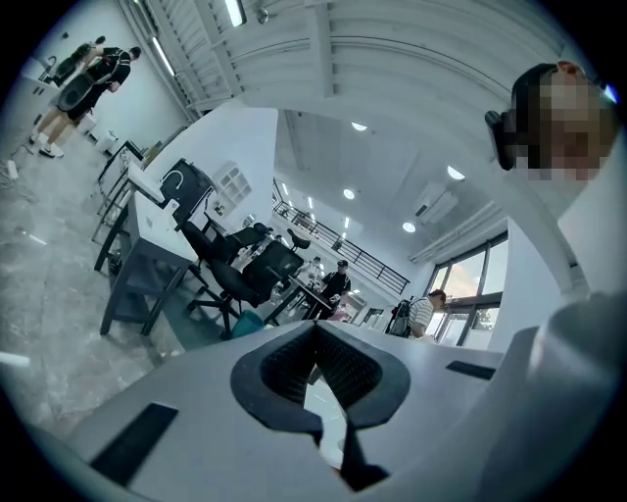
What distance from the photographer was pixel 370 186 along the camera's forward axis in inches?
244.52

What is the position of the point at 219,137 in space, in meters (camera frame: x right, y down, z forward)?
(-1.949, -2.300, 2.320)

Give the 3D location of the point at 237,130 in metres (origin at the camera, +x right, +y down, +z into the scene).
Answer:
(-1.734, -2.672, 2.596)

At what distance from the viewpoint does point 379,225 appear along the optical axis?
7513 mm

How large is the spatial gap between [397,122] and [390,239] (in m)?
7.41

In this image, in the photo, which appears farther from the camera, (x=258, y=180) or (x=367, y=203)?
(x=367, y=203)

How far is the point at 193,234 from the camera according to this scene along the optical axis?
1.35 metres

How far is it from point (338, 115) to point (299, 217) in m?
6.74

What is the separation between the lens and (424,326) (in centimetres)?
121.5

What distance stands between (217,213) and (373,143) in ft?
18.48

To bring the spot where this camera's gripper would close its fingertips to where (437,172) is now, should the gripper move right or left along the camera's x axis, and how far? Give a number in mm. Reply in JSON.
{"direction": "right", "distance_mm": 4050}

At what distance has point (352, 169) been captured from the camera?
6.11 metres

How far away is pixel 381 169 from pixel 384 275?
15.493ft

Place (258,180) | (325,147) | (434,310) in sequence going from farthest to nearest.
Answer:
(325,147) > (258,180) > (434,310)

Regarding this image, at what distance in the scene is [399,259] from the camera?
7485mm

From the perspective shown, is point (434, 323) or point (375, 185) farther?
point (375, 185)

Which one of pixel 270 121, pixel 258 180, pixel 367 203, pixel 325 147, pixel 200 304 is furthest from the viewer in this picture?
pixel 367 203

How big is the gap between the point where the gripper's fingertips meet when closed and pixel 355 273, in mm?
6941

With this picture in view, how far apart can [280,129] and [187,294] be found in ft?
27.42

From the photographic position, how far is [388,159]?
465.5 centimetres

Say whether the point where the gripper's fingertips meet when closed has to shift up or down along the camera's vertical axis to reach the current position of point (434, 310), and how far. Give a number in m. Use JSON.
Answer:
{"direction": "down", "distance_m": 0.689}

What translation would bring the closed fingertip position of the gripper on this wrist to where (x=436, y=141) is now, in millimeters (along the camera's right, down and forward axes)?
(1144, -1066, 860)

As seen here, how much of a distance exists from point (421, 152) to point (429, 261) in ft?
15.35

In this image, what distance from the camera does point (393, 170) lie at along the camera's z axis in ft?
15.99

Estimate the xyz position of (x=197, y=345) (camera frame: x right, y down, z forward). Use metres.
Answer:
(-0.838, 0.696, 0.783)

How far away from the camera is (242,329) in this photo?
3.700 feet

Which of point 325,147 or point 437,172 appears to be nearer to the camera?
point 437,172
